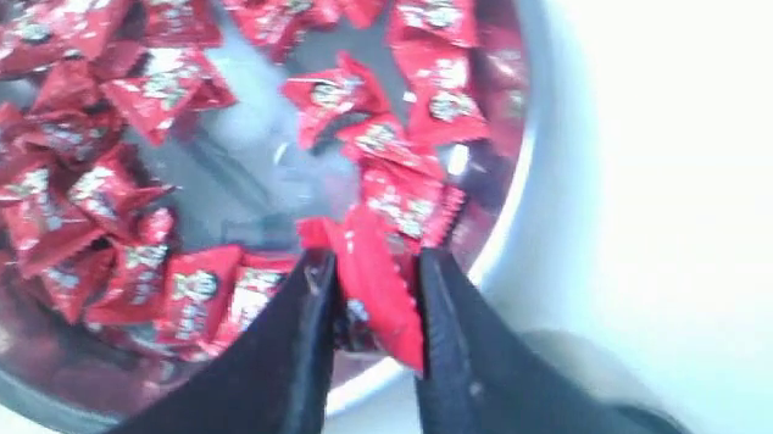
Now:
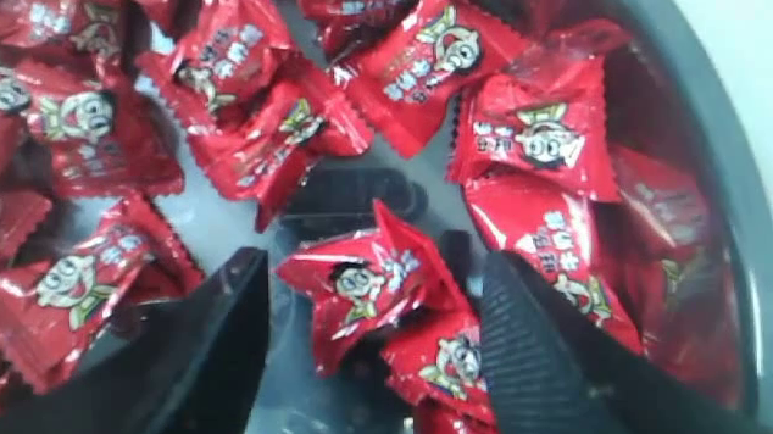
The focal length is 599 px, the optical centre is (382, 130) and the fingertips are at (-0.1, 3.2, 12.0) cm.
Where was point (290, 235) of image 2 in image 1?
[286, 70]
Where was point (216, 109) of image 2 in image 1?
out of view
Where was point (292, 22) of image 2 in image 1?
out of view
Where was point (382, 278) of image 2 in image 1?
[339, 90]
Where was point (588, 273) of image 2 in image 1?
[459, 91]
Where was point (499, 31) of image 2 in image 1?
out of view
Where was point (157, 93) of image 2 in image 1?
out of view
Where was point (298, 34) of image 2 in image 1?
out of view
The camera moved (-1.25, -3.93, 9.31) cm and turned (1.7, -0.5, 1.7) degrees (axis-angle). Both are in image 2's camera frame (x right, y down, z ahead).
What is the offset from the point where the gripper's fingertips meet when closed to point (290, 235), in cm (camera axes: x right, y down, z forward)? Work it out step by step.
In image 1: (286, 70)
Lens distortion: small
With the camera's turn undone = (286, 70) rotated by (-1.7, 0.5, -1.7) degrees = (290, 91)
Shift in y = 91 - 235 = -144 px
Pixels from centre = 91 - 130 = -39 px
Depth = (focal length · move down - pixels from centre · move ahead) / shift = (599 · (-3.93) - (-39) · 9.31) / (-144) = (-2354.07 - (-363.09)) / (-144) = -1990.98 / (-144) = 13.8 cm
Right of the camera = (x - centre x) · depth / focal length = (290 - 382) · 13.8 / 599 = -2.1 cm
Down from the camera = (y - centre y) · depth / focal length = (235 - 130) · 13.8 / 599 = 2.4 cm
From the fingertips = (right, down, depth) - fingertips = (-2.1, 2.4, 13.8) - (-0.1, 3.2, 12.0) = (-2.0, -0.8, 1.8) cm
Between the fingers? no
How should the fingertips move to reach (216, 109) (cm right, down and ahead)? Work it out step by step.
In image 1: out of view, so can't triangulate
Depth by eye ≈ 13.8 cm
Right of the camera = (x - centre x) · depth / focal length = (216 - 382) · 13.8 / 599 = -3.8 cm
Down from the camera = (y - centre y) · depth / focal length = (109 - 130) · 13.8 / 599 = -0.5 cm
From the fingertips = (right, down, depth) - fingertips = (-3.8, -0.5, 13.8) - (-0.1, 3.2, 12.0) = (-3.7, -3.7, 1.8) cm
Between the fingers? no
